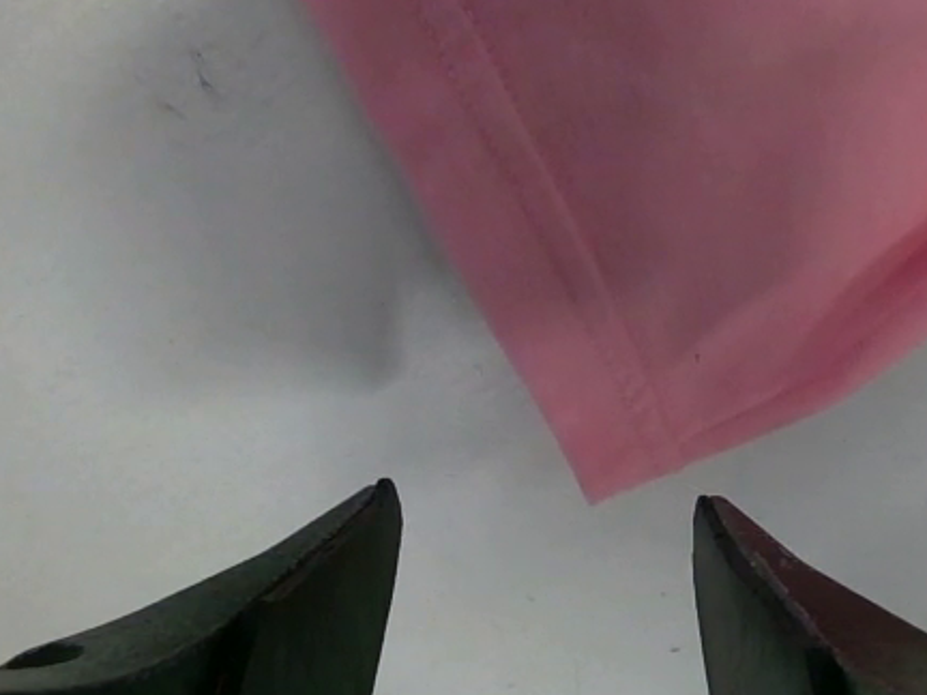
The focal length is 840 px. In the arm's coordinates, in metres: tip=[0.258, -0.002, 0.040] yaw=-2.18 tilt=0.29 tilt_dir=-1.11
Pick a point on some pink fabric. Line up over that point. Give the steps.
Pink fabric: at (722, 138)
Spot straight below the gripper: (529, 401)
Offset right in the picture: about 0.035 m
Offset up in the picture: about 0.054 m
Picture right, in the arm's axes = (cos(yaw), sin(yaw)) = (cos(-2.18), sin(-2.18)) = (-0.572, -0.820)
Picture up, in the arm's axes = (-sin(yaw), cos(yaw)) = (0.820, -0.572)
Move = offset right * picture right + offset up * picture up = 0.035 * (-0.572, -0.820) + 0.054 * (0.820, -0.572) = (0.024, -0.060) m
New position = tip + move = (0.258, -0.002) + (0.024, -0.060) = (0.282, -0.062) m
Distance to move = sqrt(0.024^2 + (-0.060)^2) = 0.065 m
Lined up to begin with (within 0.02 m)? 0.065 >= 0.02, so no
